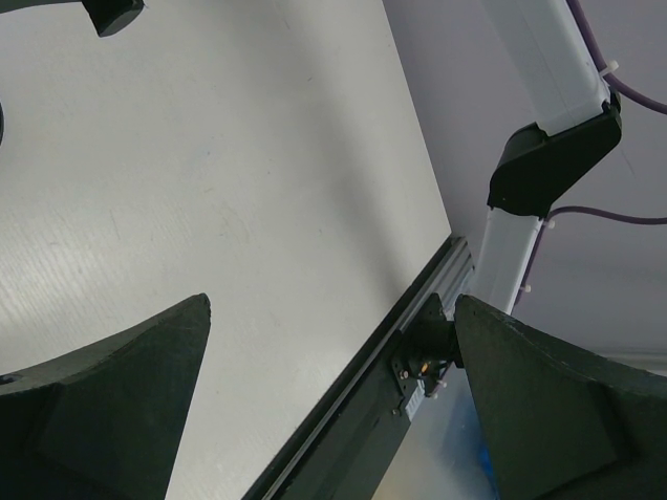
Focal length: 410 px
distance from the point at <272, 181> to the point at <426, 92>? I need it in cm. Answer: Around 46.5 centimeters, point to point.
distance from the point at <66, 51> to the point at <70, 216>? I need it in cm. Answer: Around 12.4 centimeters, point to point.
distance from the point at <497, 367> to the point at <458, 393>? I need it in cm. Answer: Around 73.2 centimeters, point to point.
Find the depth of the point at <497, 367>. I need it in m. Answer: Maybe 0.108 meters.
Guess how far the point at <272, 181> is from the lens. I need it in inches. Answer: About 18.0 inches.
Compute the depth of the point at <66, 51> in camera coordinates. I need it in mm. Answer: 306 millimeters, roughly.
